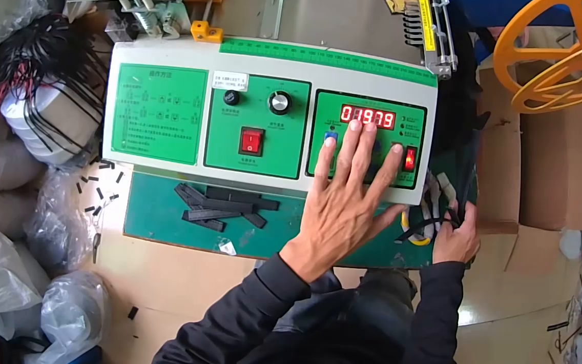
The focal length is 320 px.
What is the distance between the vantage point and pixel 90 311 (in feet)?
2.865

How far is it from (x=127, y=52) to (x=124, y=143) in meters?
0.114

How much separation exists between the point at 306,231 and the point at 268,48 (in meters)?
0.211

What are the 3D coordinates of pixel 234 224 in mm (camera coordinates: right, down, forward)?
(-85, 66, 471)

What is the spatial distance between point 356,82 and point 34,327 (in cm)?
137.1

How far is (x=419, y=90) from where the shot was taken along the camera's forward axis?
0.336 meters

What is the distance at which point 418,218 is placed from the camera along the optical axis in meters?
0.487

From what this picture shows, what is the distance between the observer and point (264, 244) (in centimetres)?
47.5

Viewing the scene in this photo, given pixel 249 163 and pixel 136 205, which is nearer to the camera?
pixel 249 163

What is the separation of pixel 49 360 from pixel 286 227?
961mm

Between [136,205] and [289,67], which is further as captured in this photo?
[136,205]

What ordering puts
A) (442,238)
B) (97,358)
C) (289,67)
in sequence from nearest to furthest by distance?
(289,67) < (442,238) < (97,358)

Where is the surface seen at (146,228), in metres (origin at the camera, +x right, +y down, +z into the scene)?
(-0.227, 0.078, 0.463)

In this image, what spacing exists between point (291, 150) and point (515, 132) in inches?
30.05

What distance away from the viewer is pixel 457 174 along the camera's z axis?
464mm

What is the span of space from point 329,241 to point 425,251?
0.749 feet

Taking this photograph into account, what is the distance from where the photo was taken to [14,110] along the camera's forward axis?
739mm

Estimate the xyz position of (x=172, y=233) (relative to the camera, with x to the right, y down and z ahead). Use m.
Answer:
(-0.183, 0.084, 0.464)

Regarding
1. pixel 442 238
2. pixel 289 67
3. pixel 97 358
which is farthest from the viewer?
pixel 97 358

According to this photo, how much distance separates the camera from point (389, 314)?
22.50 inches

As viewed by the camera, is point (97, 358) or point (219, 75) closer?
point (219, 75)

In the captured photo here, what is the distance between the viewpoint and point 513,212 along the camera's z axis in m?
0.701

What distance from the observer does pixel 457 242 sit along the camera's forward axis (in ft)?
1.417
